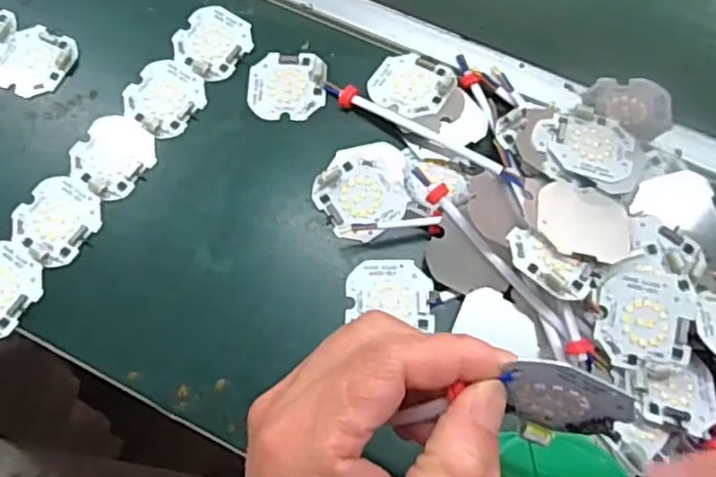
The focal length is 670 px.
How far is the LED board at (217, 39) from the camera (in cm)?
42.8
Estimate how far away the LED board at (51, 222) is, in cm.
38.3
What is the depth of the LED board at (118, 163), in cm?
39.9
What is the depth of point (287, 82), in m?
0.41
